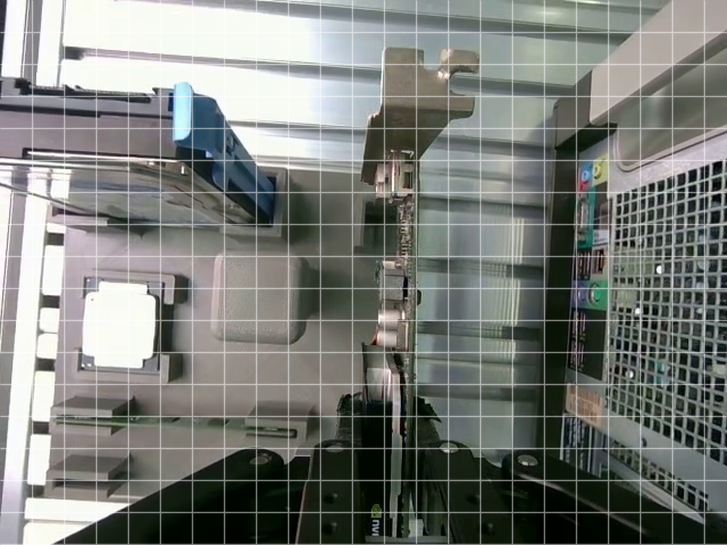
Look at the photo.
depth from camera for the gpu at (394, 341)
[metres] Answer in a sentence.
The camera's distance to the gpu at (394, 341) comes out to 0.149 m.
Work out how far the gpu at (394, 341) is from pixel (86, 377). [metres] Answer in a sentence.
Going straight from the gpu at (394, 341) to pixel (86, 377) covers 0.213 m.
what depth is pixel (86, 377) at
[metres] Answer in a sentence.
From where the picture was taken, pixel (86, 377) is about 0.264 m away.
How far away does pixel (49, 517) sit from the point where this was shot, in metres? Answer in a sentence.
The z-distance from the camera to pixel (49, 517) is 0.279 m.
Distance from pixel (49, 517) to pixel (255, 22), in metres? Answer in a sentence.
Pixel (49, 517) lies at a distance from pixel (255, 22) of about 0.342 m.
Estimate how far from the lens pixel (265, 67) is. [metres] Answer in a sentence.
From the viewpoint of this photo, pixel (265, 67) is 0.288 m away.
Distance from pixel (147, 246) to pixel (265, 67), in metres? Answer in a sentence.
The real-world distance between pixel (265, 67) and pixel (147, 246) is approximately 0.137 m.
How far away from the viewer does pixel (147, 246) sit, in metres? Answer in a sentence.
The z-distance from the camera to pixel (147, 246) is 0.276 m.
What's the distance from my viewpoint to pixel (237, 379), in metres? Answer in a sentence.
Pixel (237, 379) sits 0.276 m from the camera.
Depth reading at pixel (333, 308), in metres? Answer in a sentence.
From the lens, pixel (333, 308) is about 0.278 m away.
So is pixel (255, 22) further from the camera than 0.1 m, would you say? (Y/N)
Y
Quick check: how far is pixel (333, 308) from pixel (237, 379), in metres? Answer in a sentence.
The straight-line distance between pixel (333, 308) and pixel (237, 379) is 0.074 m.
